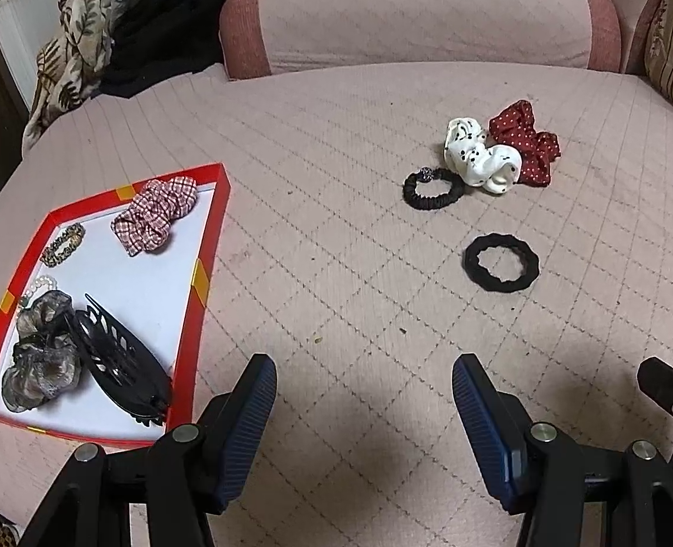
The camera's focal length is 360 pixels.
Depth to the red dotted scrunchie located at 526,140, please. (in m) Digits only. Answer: 0.283
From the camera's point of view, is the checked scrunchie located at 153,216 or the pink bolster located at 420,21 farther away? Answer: pink bolster
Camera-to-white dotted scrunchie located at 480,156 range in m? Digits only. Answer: 0.281
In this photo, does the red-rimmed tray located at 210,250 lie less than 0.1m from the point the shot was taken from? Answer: No
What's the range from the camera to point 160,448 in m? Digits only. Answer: 0.070
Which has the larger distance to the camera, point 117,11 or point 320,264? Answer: point 117,11
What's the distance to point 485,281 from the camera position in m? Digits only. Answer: 0.244
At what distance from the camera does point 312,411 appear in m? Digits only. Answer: 0.206
